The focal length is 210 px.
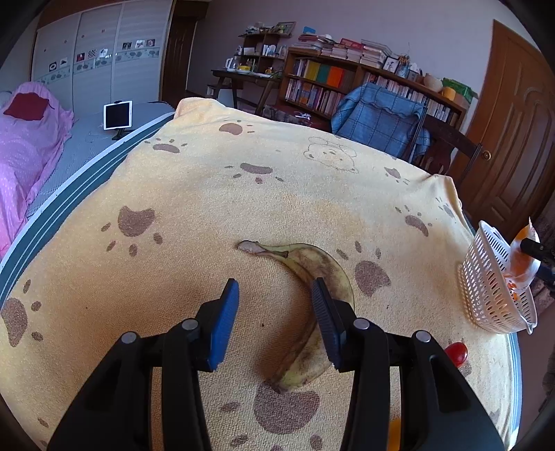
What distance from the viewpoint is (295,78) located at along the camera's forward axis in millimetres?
1661

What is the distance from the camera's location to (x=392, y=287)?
0.18 meters

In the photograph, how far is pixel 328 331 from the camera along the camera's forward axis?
8.0 cm

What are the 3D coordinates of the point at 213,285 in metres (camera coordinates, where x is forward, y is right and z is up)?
(0.151, -0.046, -0.042)

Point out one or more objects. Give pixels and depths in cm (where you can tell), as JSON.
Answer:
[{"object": "towel", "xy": [207, 194], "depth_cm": 21.1}, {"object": "basket", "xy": [486, 277]}]

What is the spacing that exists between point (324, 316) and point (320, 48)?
1977mm

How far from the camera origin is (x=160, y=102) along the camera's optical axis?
5.657ft

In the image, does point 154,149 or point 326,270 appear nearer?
point 326,270

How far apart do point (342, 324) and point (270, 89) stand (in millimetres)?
2159

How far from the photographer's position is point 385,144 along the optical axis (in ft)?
3.60

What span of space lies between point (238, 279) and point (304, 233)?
0.08 meters

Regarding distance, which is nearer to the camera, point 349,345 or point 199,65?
point 349,345

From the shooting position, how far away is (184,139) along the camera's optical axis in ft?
1.00

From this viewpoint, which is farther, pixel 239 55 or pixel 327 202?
pixel 239 55

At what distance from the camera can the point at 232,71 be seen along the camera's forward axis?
1.86 metres

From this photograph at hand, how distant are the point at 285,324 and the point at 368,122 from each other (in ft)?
4.45

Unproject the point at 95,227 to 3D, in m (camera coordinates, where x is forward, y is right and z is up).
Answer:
(0.150, -0.171, 0.002)

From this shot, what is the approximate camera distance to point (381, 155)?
40.5 centimetres
